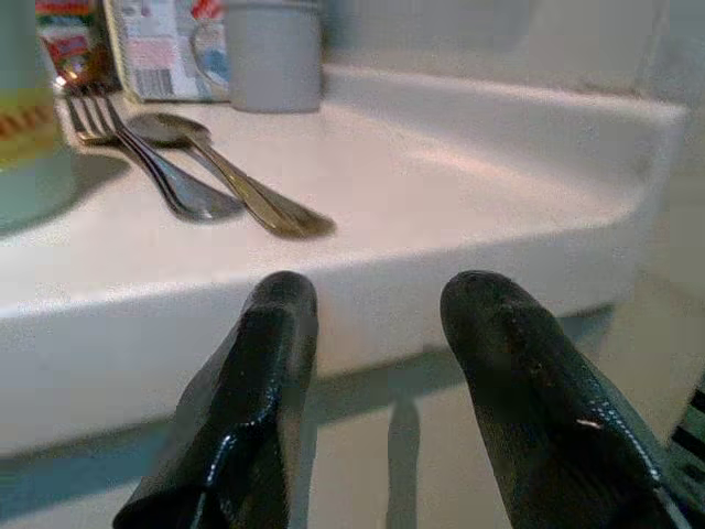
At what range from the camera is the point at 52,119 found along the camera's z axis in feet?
0.436

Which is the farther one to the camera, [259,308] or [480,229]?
[480,229]

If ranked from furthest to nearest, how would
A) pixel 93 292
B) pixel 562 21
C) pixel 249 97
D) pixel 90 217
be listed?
pixel 249 97 > pixel 562 21 > pixel 90 217 > pixel 93 292

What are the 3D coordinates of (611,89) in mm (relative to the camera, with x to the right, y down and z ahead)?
(99, -64, 169)

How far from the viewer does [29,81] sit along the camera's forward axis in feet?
0.401

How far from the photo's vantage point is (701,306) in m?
0.200

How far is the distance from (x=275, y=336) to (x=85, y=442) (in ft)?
0.238

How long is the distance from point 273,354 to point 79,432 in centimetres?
5.9

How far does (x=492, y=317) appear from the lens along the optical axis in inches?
3.18

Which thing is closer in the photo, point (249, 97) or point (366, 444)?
point (366, 444)

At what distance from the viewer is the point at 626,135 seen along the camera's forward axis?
15.8 centimetres

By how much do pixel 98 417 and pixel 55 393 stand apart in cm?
1.1

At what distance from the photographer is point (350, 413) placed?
0.152m

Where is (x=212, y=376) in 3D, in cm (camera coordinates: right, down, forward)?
(-2.3, 1.9, 7.3)

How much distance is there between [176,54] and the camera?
39.6 cm

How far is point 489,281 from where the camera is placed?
0.095 meters

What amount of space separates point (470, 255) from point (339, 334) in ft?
0.143

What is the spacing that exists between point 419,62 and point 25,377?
0.266 meters

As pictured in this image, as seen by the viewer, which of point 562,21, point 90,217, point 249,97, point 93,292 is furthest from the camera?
point 249,97

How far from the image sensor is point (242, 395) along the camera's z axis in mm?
64

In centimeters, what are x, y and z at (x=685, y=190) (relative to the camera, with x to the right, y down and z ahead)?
(11.9, -2.4, 15.8)

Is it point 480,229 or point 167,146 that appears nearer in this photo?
point 480,229
